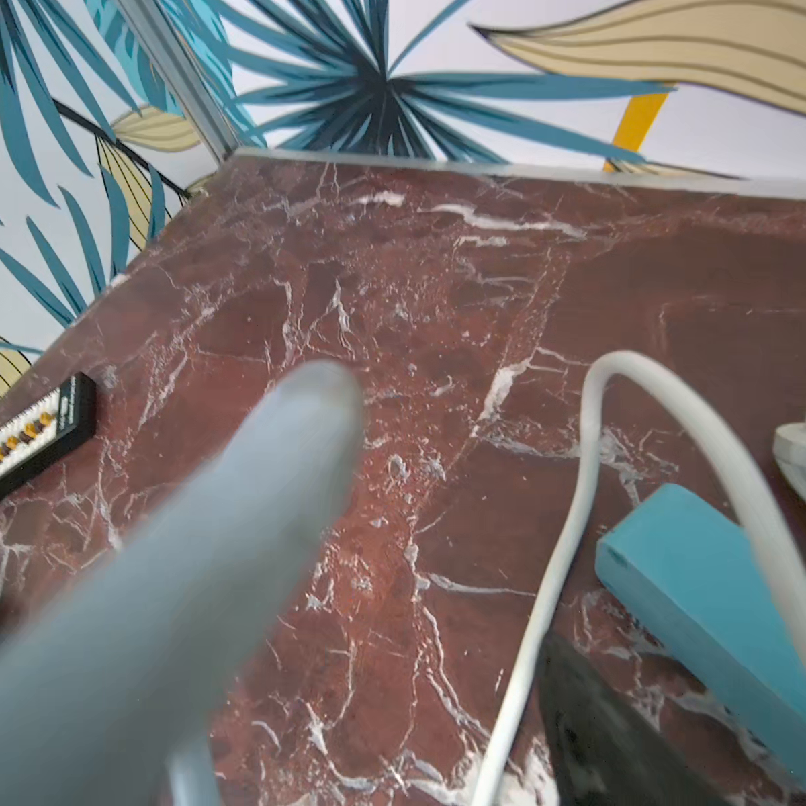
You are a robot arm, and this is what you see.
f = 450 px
Turning the photo 90 degrees so its right edge becomes the bottom, would the teal power strip at x=674, y=558 be below or above the gripper?
below

Is the gripper's left side, from the camera's view, the side facing the teal power strip at x=674, y=558?
no

